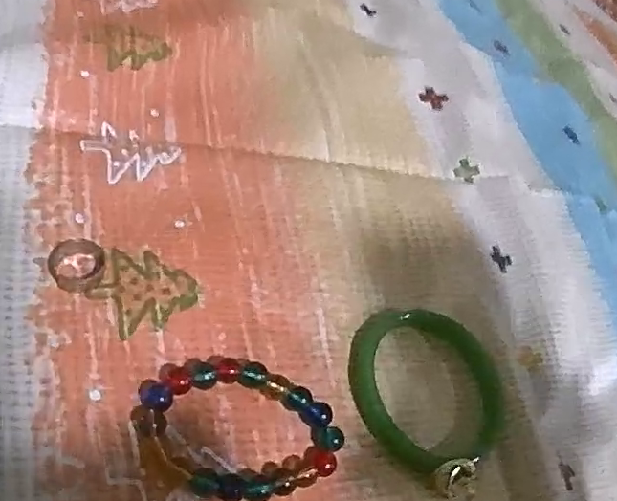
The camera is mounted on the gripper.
**Question:** How far back from the lens is the spot at pixel 468,359 (cm)?
**Answer:** about 26.3 cm

**Question:** Camera distance of the spot at pixel 382,0 (cm)?
**Answer:** about 44.0 cm

**Question:** Where along the depth axis is the spot at pixel 122,299, counting from the camera (cm)?
**Answer:** about 20.4 cm

**Question:** Say which is more distant from the camera: the spot at pixel 540,106 or the spot at pixel 239,423.
**Answer:** the spot at pixel 540,106

